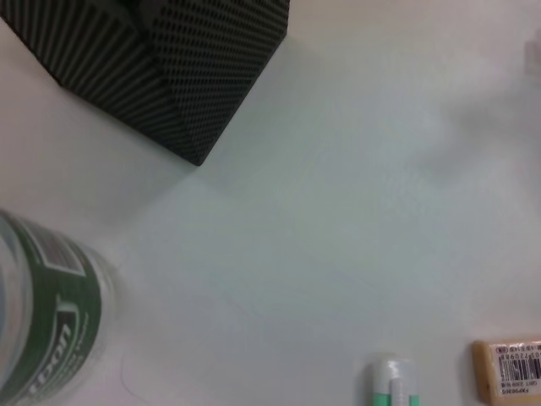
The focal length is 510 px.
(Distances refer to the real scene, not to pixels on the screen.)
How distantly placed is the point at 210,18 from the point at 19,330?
0.093m

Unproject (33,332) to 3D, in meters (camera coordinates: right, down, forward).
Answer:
(-0.054, 0.030, 0.122)

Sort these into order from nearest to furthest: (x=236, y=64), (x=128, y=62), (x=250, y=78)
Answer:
(x=128, y=62) → (x=236, y=64) → (x=250, y=78)

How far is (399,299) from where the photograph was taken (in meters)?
0.201

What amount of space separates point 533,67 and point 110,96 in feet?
0.578

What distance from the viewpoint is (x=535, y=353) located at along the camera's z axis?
0.611ft

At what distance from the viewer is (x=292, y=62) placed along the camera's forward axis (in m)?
0.224

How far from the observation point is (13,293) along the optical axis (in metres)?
0.114

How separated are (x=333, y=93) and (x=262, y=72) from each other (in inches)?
1.25

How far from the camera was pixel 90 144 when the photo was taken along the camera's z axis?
21.5 cm

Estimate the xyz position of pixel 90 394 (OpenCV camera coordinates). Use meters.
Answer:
(-0.065, 0.070, 0.193)

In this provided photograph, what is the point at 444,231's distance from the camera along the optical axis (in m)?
0.207

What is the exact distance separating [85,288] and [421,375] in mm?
125

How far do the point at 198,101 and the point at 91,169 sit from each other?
6.8cm

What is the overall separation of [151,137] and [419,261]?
0.118 m

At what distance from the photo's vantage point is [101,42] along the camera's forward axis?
0.138 m

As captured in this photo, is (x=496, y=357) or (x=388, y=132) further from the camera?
(x=388, y=132)

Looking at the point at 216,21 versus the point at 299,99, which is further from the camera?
the point at 299,99

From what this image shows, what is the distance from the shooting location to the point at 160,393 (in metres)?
0.193

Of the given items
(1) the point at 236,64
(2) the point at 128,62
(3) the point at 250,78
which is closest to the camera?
(2) the point at 128,62

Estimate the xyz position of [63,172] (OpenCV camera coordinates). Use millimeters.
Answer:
(-82, -13, 212)

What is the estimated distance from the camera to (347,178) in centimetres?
21.2
